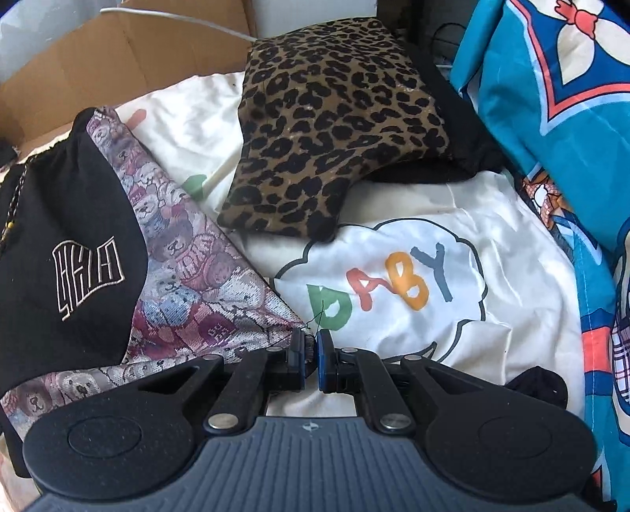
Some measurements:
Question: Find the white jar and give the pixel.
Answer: I can't spot any white jar.

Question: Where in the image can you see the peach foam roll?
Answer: I can't see the peach foam roll here.

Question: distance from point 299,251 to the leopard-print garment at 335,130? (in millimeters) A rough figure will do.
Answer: 113 millimetres.

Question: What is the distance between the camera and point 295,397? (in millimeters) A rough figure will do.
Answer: 175 millimetres.

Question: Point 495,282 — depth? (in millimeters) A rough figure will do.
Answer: 213 millimetres.

